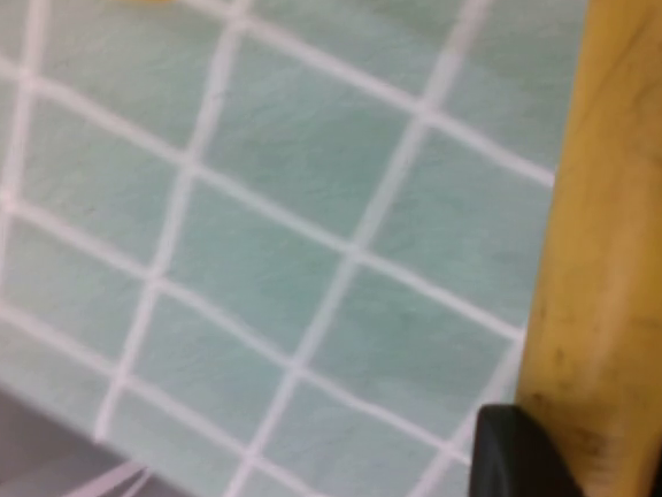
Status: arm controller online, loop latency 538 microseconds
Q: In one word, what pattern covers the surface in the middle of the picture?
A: Grid
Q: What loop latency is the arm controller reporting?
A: The arm controller reports a loop latency of 538 microseconds.
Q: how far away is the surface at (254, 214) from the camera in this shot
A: 0.185m
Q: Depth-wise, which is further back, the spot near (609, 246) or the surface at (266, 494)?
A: the surface at (266, 494)
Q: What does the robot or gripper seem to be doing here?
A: Handling a yellowish object
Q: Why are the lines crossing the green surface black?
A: The lines on the green surface are actually white, not black.
